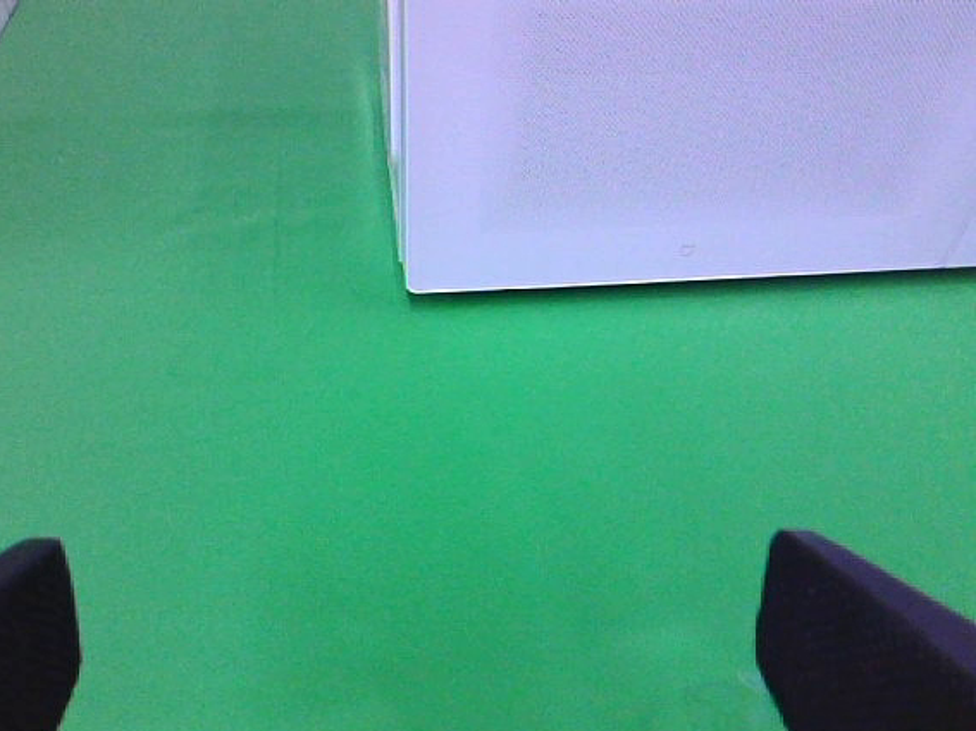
Sideways move to line up with the white microwave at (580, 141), please. I need it in millimetres. Roughly is fine.
94 to the right
Please report the up or down distance, in the wrist camera image, between the gripper's pointing line and the white microwave. I need it in millimetres. Roughly is fine.
26 up
Distance from the jaw tips to the white microwave along the approach axis? I need it in millimetres. Roughly is fine. Digits only.
386
